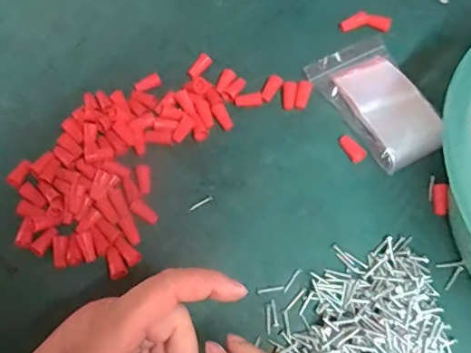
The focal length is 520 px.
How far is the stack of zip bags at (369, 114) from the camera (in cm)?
42.3
